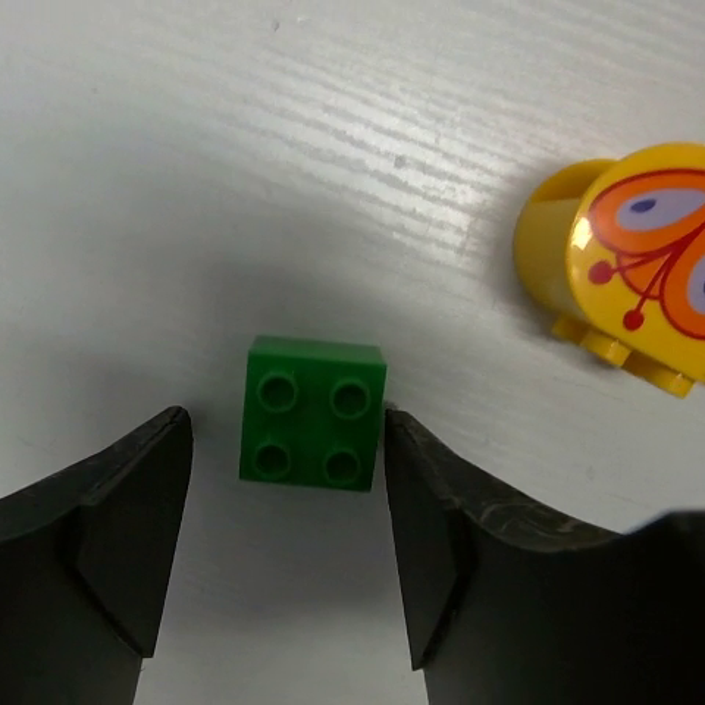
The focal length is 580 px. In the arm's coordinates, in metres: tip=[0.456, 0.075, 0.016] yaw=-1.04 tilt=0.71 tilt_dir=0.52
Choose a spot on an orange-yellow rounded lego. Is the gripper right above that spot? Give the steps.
Orange-yellow rounded lego: at (655, 250)
Going straight down, the gripper lands at: (285, 422)
Offset right in the image ≈ 0.072 m
Offset up in the image ≈ 0.044 m
Image right, in the arm's axes = (cos(yaw), sin(yaw)) = (cos(-1.04), sin(-1.04)) = (0.506, -0.862)
Image up, in the arm's axes = (-sin(yaw), cos(yaw)) = (0.862, 0.506)
Move = offset right · image right + offset up · image up = 0.072 · (0.506, -0.862) + 0.044 · (0.862, 0.506) = (0.074, -0.040) m
New position = tip + move = (0.456, 0.075) + (0.074, -0.040) = (0.530, 0.035) m
Distance to move = √(0.074² + (-0.040)²) = 0.084 m
Lined up (within 0.02 m)? 0.084 ≥ 0.02, so no
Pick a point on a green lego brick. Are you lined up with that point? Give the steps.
Green lego brick: at (312, 417)
Going straight down, the gripper lands at: (285, 422)
Offset right in the image ≈ 0.006 m
Offset up in the image ≈ 0.007 m
Image right, in the arm's axes = (cos(yaw), sin(yaw)) = (cos(-1.04), sin(-1.04)) = (0.506, -0.862)
Image up, in the arm's axes = (-sin(yaw), cos(yaw)) = (0.862, 0.506)
Move = offset right · image right + offset up · image up = 0.006 · (0.506, -0.862) + 0.007 · (0.862, 0.506) = (0.009, -0.002) m
New position = tip + move = (0.456, 0.075) + (0.009, -0.002) = (0.465, 0.073) m
Distance to move = √(0.009² + (-0.002)²) = 0.009 m
Lined up (within 0.02 m)? 0.009 < 0.02, so yes
